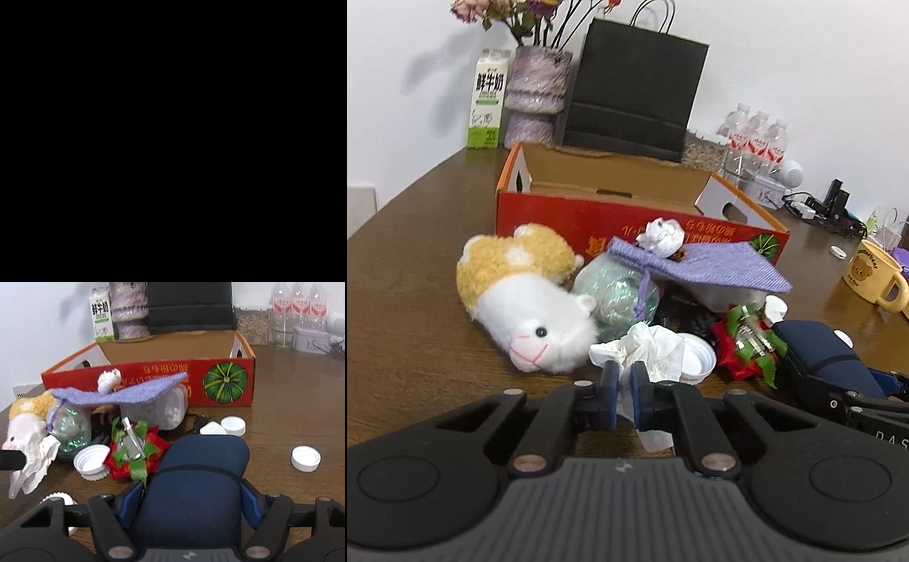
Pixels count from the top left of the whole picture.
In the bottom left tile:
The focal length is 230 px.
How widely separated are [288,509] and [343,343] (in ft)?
2.476

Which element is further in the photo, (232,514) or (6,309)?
(6,309)

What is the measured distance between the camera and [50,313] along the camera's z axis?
87.4cm

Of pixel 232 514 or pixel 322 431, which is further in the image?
pixel 322 431

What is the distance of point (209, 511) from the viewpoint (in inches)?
4.08

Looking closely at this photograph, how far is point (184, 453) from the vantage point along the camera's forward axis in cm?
15.1

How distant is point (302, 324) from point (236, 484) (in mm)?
663

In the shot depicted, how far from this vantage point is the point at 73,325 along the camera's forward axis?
87.9cm

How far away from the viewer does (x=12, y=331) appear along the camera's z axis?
976 millimetres

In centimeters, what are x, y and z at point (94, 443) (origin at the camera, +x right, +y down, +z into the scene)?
(-8.7, 2.3, 25.3)

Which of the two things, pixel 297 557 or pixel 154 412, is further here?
pixel 154 412

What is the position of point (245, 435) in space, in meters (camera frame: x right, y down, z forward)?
(0.083, 0.016, 0.257)

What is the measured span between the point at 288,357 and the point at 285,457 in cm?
40.7

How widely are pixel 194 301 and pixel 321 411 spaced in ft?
1.622

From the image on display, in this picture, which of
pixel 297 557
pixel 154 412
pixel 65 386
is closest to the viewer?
pixel 297 557

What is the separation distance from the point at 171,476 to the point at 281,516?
70mm

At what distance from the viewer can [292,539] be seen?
0.451ft

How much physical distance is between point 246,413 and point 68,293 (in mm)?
914

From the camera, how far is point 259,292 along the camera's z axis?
0.634 metres

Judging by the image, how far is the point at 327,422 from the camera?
10.27 inches

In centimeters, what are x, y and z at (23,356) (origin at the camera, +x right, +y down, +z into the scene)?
(-81.1, -35.7, 104.2)

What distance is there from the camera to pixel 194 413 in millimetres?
304

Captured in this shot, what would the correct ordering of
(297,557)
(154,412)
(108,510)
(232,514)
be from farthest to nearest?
(154,412) > (232,514) > (108,510) > (297,557)
